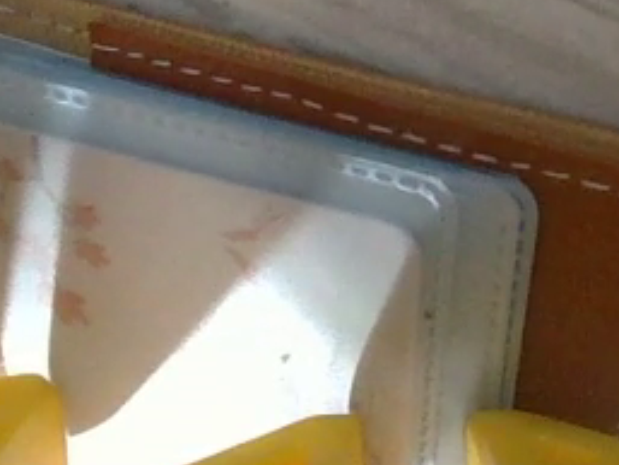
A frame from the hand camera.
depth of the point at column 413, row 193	8 centimetres
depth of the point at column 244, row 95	9 centimetres
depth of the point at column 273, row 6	8 centimetres
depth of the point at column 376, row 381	9 centimetres
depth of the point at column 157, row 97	9 centimetres
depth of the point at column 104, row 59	9 centimetres
